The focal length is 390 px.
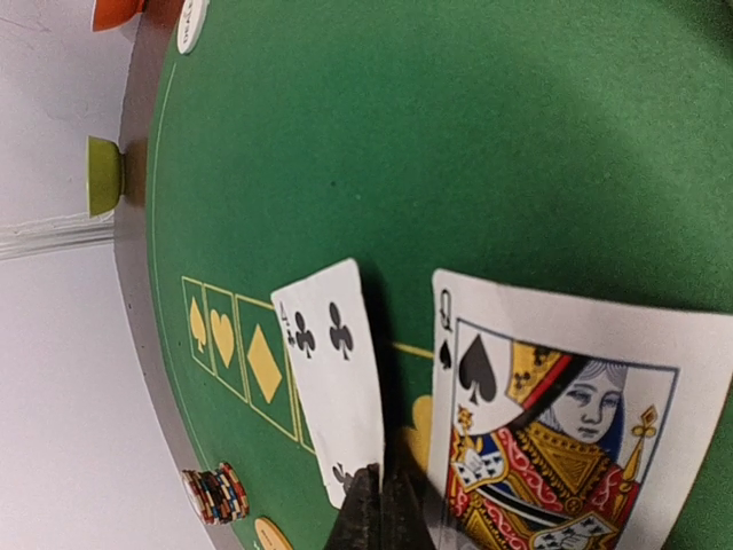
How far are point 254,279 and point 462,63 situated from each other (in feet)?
0.362

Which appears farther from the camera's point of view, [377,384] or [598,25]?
[377,384]

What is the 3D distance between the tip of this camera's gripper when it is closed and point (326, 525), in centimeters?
7.2

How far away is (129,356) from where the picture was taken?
555mm

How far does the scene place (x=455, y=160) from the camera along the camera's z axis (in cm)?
7.3

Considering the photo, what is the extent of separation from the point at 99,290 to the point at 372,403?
70.9cm

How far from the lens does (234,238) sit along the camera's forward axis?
156 mm

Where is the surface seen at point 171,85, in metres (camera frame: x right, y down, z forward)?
(-0.141, -0.138, 0.214)

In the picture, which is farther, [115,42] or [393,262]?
[115,42]

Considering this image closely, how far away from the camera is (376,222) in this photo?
9.2 cm

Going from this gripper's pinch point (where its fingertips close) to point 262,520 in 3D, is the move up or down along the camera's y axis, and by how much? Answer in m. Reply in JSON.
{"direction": "down", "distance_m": 0.088}

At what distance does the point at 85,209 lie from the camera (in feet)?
1.892

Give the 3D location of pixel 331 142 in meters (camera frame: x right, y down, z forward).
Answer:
(-0.012, -0.039, 0.099)

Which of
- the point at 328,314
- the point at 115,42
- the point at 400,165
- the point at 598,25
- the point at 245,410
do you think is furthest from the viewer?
the point at 115,42

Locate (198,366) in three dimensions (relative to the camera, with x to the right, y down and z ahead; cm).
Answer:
(-11.9, 5.3, 23.3)

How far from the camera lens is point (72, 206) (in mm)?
553

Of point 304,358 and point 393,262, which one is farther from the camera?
point 304,358

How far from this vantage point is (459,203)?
0.243 feet

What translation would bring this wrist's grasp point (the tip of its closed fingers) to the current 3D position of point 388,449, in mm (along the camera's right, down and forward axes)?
(2, -6, 9)

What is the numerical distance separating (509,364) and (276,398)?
0.112 m

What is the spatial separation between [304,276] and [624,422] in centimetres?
9.6

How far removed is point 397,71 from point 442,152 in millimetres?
24

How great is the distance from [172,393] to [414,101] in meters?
0.384

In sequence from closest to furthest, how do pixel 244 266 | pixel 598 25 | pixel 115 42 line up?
pixel 598 25 → pixel 244 266 → pixel 115 42

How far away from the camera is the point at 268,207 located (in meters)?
0.130

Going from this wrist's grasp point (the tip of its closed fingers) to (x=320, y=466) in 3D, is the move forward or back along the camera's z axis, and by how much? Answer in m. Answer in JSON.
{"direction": "forward", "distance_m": 0.041}

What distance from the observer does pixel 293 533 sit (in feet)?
0.567
